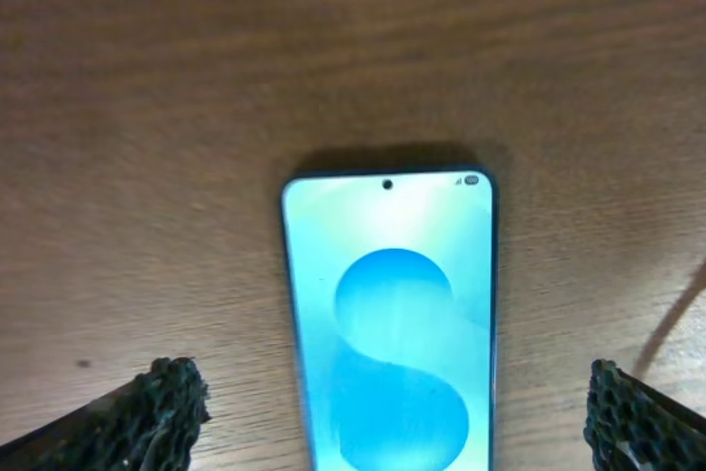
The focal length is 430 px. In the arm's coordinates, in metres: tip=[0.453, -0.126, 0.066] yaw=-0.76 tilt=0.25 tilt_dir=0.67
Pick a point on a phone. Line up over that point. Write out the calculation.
Phone: pixel (390, 233)
Where the gripper would land: (395, 290)
Offset right in the picture: about -0.003 m
Offset up in the picture: about 0.022 m
Picture right, in the arm's axes = (cos(yaw), sin(yaw)) = (cos(-0.76), sin(-0.76)) = (0.725, -0.689)
Picture up, in the arm's axes = (-sin(yaw), cos(yaw)) = (0.689, 0.725)
Move = offset right * picture right + offset up * picture up = -0.003 * (0.725, -0.689) + 0.022 * (0.689, 0.725) = (0.013, 0.018) m
Goal = tip + move = (0.453, -0.126) + (0.013, 0.018) = (0.466, -0.108) m
Length of the move = sqrt(0.013^2 + 0.018^2) = 0.022 m
Lined up before moving (within 0.02 m)? 0.022 >= 0.02, so no
